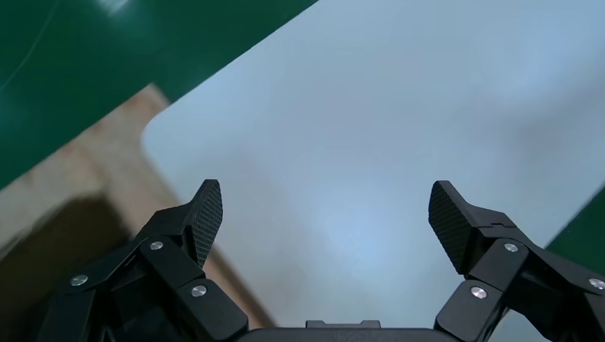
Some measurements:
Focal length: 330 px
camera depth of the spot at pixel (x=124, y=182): 0.562 m
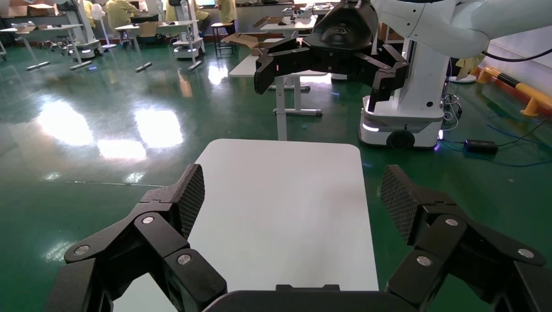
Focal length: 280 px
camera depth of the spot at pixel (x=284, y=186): 0.732 m
